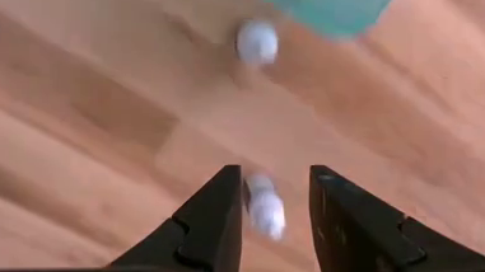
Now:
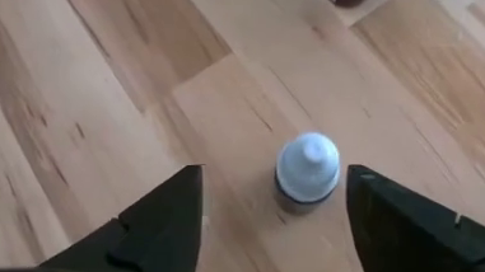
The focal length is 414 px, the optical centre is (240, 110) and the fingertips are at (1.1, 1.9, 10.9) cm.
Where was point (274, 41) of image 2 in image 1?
[208, 101]
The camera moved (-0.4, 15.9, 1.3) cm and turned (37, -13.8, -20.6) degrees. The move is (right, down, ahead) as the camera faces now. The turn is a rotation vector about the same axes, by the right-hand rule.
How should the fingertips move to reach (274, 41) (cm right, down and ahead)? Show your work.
Match in image 1: (208, 101)
Lens distortion: small
Without the rotation = (208, 101) rotated by (-37, 13.8, 20.6) degrees = (263, 410)
Parallax in y = 410 − 41 = 369 px
Pixels from centre = 410 − 110 = 300 px
Depth = (focal length × move down − pixels from centre × move ahead) ÷ parallax = (414 × 15.9 − 300 × 1.3) ÷ 369 = (6582.6 − 390) ÷ 369 = 6192.6 ÷ 369 = 16.8 cm
Right of the camera = (x − centre x) × depth ÷ focal length = (274 − 240) × 16.8 ÷ 414 = 1.4 cm
Down from the camera = (y − centre y) × depth ÷ focal length = (41 − 110) × 16.8 ÷ 414 = -2.8 cm
From the fingertips = (right, down, depth) − fingertips = (1.4, -2.8, 16.8) − (1.1, 1.9, 10.9) = (0.3, -4.7, 5.9) cm
Would closing now pinch that exact spot? no
